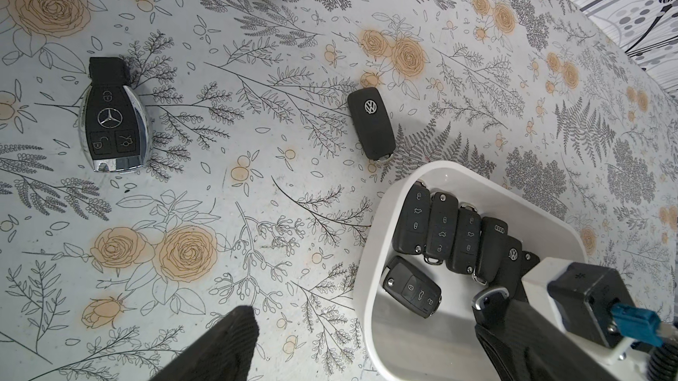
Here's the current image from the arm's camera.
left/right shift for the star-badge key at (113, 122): 0.18 m left
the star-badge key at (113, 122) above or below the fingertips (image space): above
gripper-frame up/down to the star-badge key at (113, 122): 0.03 m up
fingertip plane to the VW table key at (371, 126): 0.18 m
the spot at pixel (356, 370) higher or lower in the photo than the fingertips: lower
